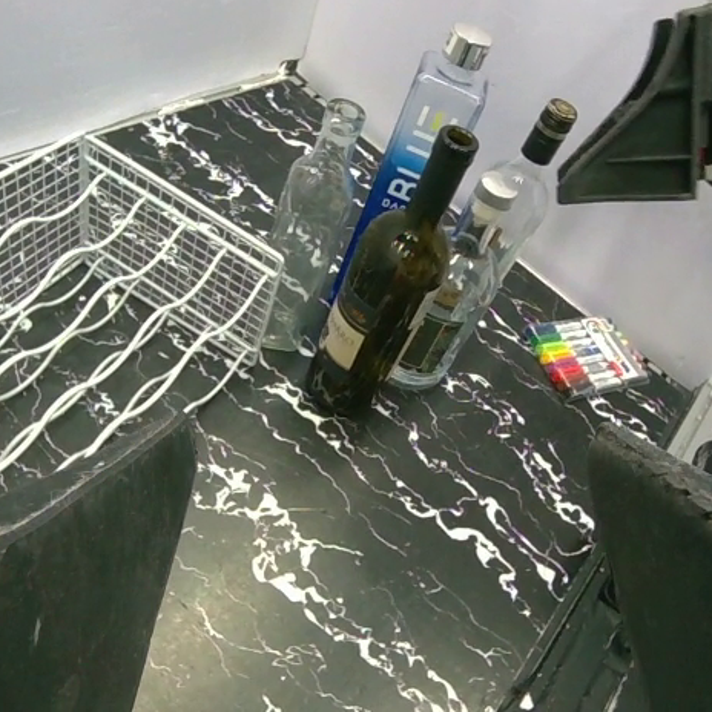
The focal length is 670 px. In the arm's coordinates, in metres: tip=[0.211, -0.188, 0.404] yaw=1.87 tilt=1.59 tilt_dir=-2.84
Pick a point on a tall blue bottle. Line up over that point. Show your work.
Tall blue bottle: at (447, 94)
Going straight down, the gripper lands: below the picture
Offset right in the picture ≈ 0.090 m
Offset up in the picture ≈ 0.413 m
Picture right, in the arm's axes = (cos(yaw), sin(yaw)) = (cos(1.87), sin(1.87)) = (-0.295, 0.956)
Picture up, in the arm's axes = (-sin(yaw), cos(yaw)) = (-0.956, -0.295)
Move = offset right * picture right + offset up * picture up = 0.090 * (-0.295, 0.956) + 0.413 * (-0.956, -0.295) = (-0.421, -0.036) m
Goal = tip + move = (0.211, -0.188) + (-0.421, -0.036) = (-0.210, -0.224) m
Length of the move = sqrt((-0.421)^2 + (-0.036)^2) = 0.423 m
Lined up before moving (within 0.02 m)? 0.423 >= 0.02, so no
